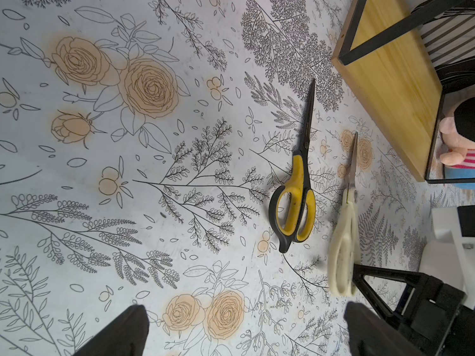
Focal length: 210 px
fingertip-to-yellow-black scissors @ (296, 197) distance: 14.0 cm
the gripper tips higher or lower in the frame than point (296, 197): lower
